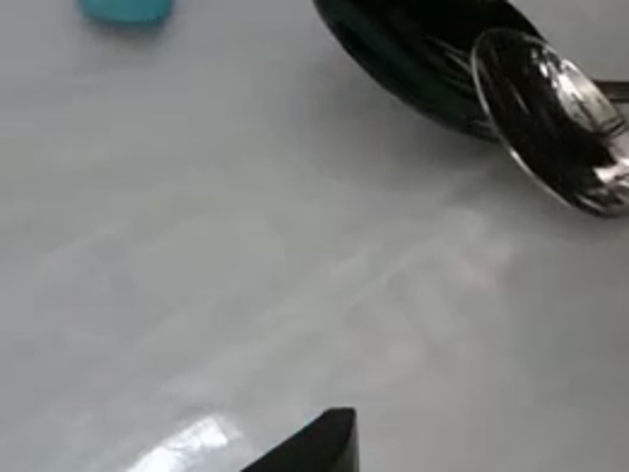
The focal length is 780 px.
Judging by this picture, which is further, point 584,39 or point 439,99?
point 584,39

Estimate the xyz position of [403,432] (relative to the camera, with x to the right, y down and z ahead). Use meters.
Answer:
(0.017, 0.037, 0.146)

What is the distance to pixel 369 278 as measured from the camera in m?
0.161

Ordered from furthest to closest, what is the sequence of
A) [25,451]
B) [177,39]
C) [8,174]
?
[177,39], [8,174], [25,451]

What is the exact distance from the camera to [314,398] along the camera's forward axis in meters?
0.147

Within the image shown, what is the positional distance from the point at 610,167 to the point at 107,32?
0.115 meters

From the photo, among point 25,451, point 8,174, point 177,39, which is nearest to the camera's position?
point 25,451

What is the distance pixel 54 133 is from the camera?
169 mm

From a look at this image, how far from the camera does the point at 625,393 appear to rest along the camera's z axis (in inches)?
6.06

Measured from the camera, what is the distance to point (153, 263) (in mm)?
158

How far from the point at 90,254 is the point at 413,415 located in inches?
2.72

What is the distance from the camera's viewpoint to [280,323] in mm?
154

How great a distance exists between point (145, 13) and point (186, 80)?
19 mm

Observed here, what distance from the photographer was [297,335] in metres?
0.153

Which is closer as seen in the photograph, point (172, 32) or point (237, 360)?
point (237, 360)

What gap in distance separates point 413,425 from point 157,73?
94mm

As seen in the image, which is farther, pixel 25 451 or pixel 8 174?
pixel 8 174

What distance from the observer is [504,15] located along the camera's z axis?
170 mm

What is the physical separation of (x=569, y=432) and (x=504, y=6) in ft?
0.304

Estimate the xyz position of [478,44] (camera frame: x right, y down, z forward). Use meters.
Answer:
(0.035, -0.040, 0.164)

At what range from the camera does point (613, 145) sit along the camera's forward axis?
0.553 feet

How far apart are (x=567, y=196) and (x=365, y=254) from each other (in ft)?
0.150

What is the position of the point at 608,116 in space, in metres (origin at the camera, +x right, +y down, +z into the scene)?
(0.065, -0.027, 0.169)
